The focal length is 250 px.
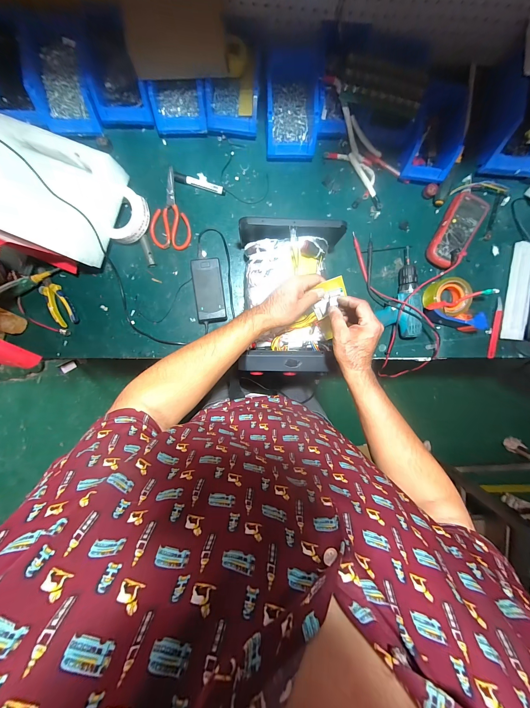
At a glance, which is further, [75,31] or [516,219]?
[516,219]

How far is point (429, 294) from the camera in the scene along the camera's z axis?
0.67m

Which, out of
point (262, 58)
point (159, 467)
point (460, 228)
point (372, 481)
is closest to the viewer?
point (159, 467)

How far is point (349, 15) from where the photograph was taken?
511 mm

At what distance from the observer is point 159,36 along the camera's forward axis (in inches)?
18.49

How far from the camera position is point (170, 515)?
0.18m

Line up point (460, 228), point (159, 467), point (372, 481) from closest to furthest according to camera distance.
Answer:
point (159, 467)
point (372, 481)
point (460, 228)

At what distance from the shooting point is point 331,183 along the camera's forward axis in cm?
63.8

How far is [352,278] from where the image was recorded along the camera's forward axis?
0.68m

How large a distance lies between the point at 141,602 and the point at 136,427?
0.540ft

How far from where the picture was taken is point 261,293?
1.858 feet

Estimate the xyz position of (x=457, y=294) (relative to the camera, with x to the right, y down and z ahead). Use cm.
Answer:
(50.6, -15.6, 65.7)

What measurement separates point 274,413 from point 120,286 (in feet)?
1.77

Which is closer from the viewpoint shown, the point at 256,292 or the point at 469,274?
the point at 256,292

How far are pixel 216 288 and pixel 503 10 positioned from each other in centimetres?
80.7

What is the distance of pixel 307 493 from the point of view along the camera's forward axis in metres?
0.22

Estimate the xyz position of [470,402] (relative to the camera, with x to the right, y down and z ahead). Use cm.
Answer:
(125.0, 29.4, 151.5)

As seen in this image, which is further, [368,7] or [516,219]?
[516,219]

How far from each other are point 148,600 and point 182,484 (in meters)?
0.07

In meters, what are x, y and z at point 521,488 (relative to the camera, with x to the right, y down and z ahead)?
(1.758, 0.921, 1.705)

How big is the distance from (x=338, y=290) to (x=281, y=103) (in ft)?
1.67

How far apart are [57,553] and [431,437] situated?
180.7 cm

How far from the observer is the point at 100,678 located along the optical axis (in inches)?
4.34
